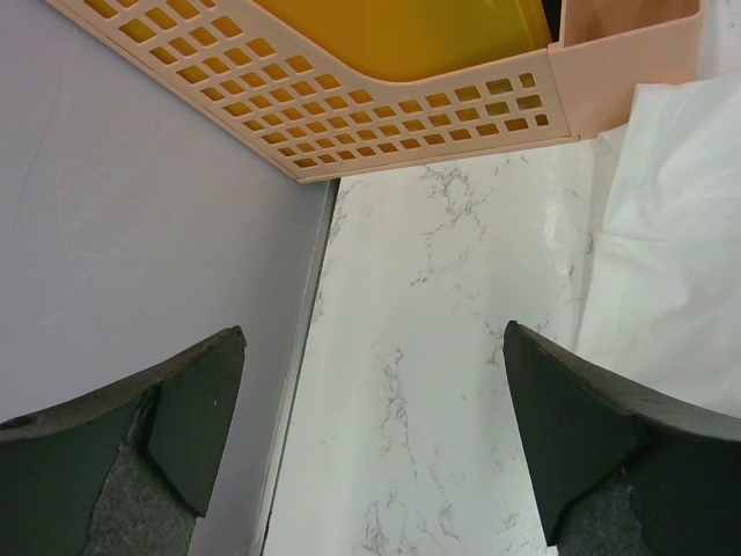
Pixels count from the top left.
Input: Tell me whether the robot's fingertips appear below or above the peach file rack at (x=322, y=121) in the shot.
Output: Below
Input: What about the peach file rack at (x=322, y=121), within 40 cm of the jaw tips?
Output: Yes
